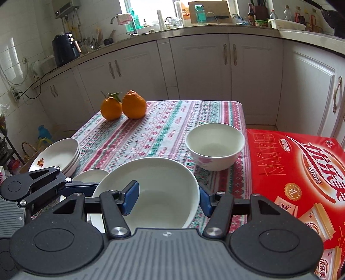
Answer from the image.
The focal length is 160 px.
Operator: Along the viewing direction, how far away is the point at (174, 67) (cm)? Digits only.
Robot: 99.9
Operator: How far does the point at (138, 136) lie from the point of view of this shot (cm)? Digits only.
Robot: 43.4
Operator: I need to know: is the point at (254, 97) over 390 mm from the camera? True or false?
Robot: true
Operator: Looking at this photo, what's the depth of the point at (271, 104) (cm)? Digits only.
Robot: 95.9
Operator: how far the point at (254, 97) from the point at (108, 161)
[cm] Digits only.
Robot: 104.2
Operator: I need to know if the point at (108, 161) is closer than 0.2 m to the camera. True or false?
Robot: false
